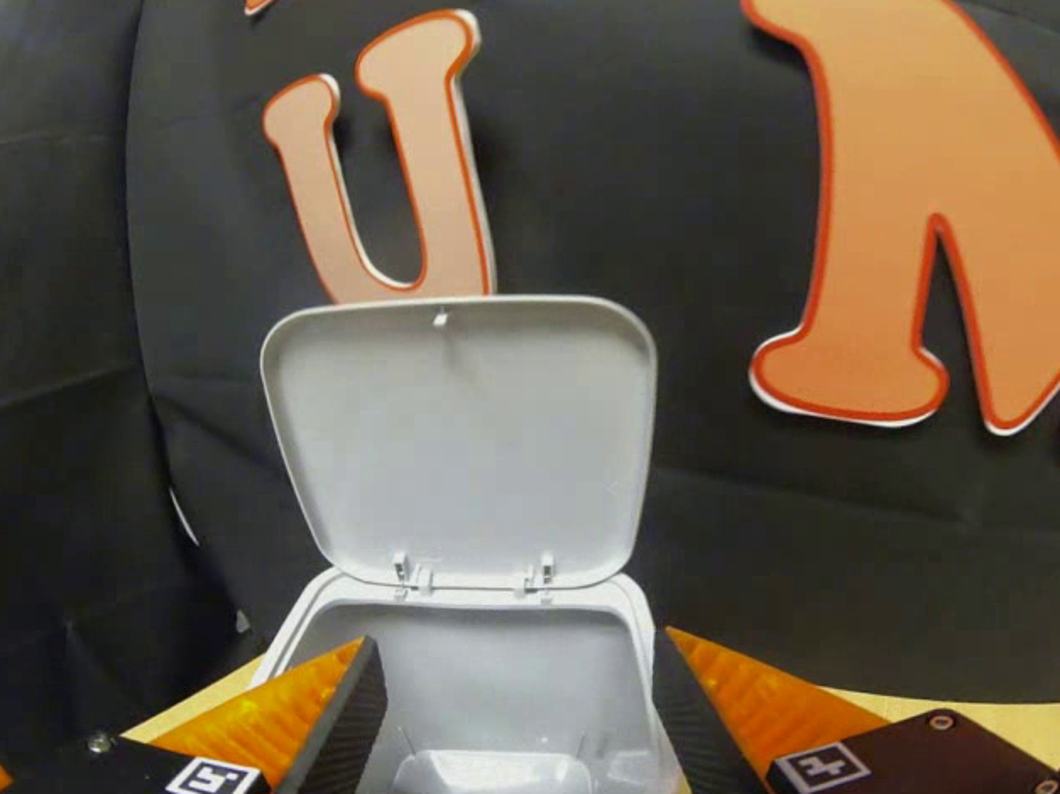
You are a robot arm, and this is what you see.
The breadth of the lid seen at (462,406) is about 188 mm.
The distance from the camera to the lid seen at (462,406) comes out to 253 mm.
